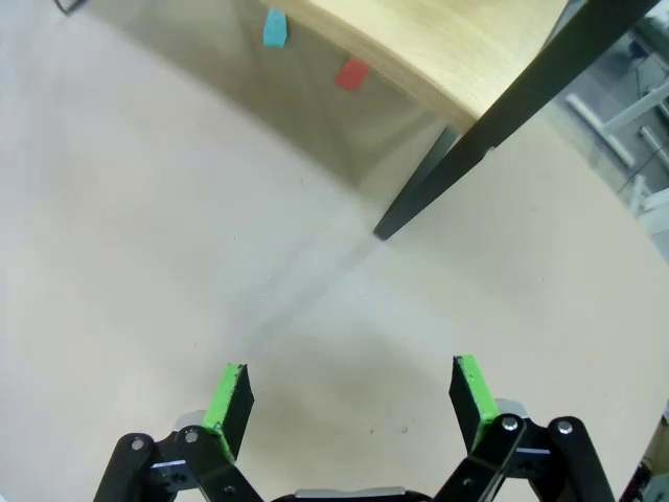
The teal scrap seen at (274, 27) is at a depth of 0.285 m.
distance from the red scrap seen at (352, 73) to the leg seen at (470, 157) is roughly 0.202 m
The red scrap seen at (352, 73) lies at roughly 0.290 m from the camera.
